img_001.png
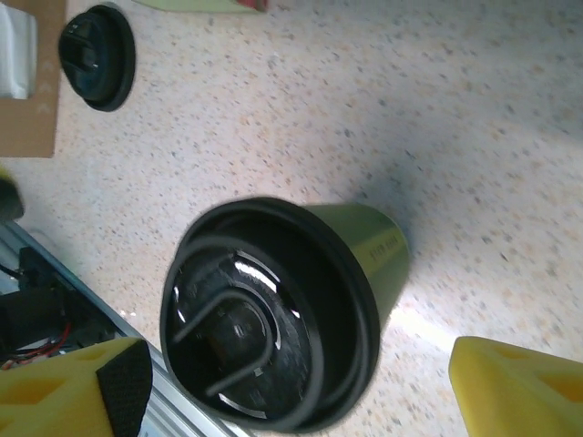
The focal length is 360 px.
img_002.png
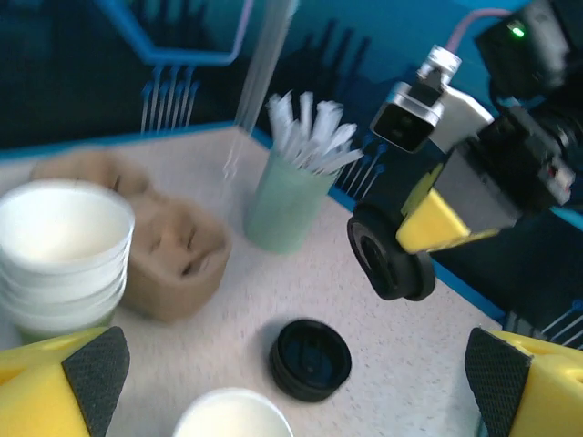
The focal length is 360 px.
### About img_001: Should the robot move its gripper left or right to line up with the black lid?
left

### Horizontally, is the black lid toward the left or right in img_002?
right

